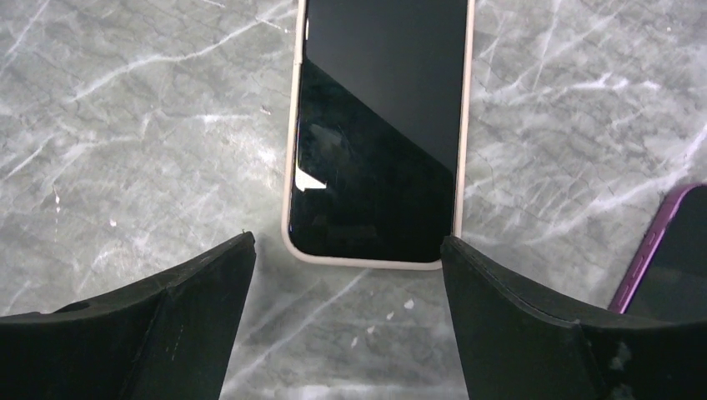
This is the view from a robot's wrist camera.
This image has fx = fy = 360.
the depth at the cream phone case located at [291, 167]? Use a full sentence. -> The distance from the camera to the cream phone case located at [291, 167] is 161 mm.
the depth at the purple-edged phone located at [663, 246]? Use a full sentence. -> The distance from the camera to the purple-edged phone located at [663, 246] is 159 mm.
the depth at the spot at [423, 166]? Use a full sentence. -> The distance from the camera to the spot at [423, 166] is 159 mm.
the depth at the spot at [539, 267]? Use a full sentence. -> The distance from the camera to the spot at [539, 267] is 165 mm.
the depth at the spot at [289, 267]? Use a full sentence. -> The distance from the camera to the spot at [289, 267] is 162 mm.
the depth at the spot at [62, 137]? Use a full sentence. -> The distance from the camera to the spot at [62, 137] is 160 mm.
